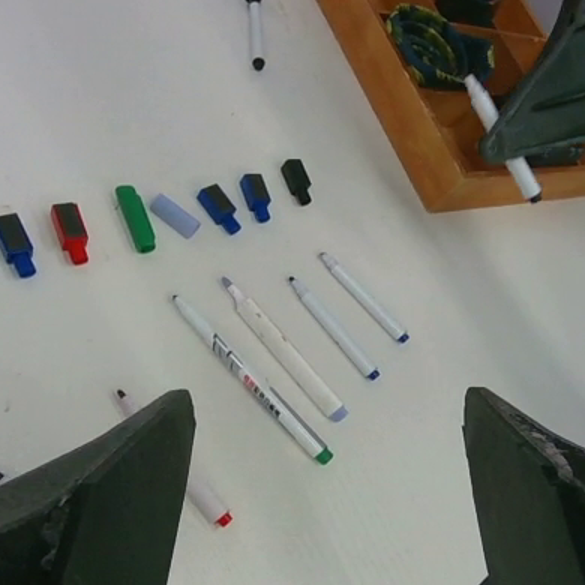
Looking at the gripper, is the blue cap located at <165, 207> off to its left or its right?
Left
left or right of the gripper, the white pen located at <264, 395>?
Left
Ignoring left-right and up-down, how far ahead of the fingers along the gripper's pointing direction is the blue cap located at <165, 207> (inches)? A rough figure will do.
8 in
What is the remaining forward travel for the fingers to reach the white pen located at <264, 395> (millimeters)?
103 mm
